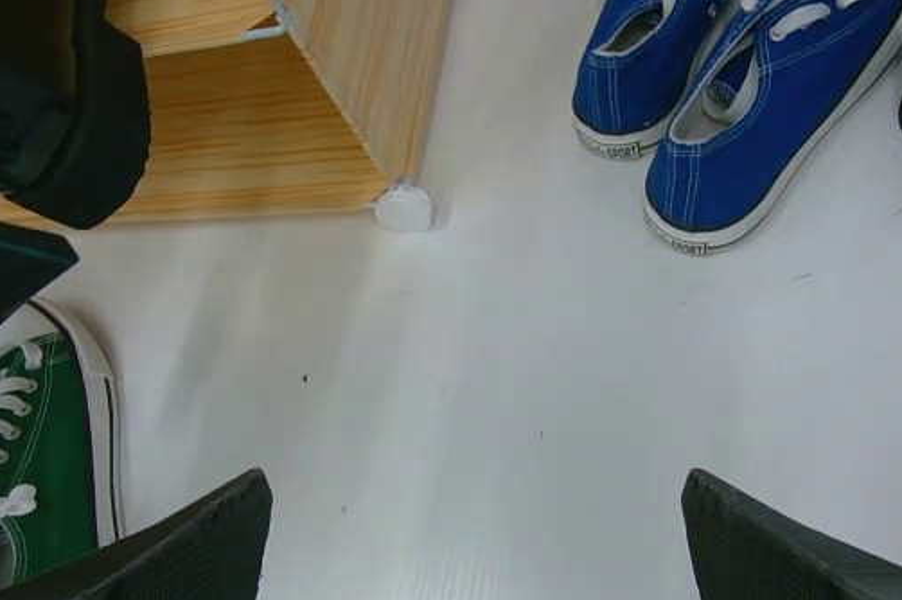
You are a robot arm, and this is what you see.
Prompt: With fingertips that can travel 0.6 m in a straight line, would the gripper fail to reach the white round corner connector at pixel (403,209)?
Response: No

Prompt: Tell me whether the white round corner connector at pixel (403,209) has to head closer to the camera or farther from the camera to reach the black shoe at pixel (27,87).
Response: closer

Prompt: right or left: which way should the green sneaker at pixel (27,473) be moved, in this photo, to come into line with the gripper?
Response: right

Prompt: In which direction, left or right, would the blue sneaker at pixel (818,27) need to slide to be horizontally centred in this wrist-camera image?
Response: left

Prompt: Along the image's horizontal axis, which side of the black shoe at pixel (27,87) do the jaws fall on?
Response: right

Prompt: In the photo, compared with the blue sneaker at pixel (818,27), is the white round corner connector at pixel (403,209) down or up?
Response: down

